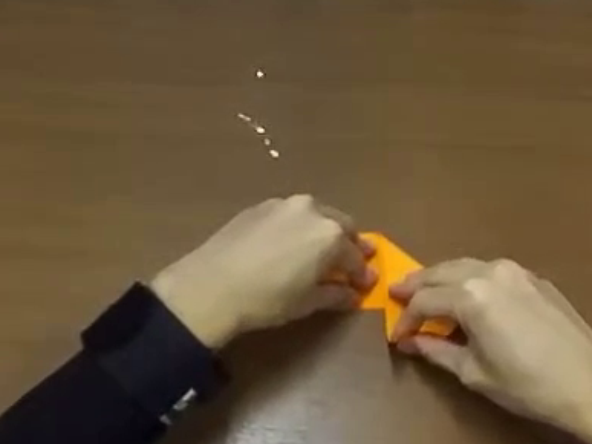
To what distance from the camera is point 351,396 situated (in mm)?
590

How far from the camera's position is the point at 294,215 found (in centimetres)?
54.7

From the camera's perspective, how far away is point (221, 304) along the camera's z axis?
505mm

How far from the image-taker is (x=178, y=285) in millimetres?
506

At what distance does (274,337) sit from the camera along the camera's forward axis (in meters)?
0.62

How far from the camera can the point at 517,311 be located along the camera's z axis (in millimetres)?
519
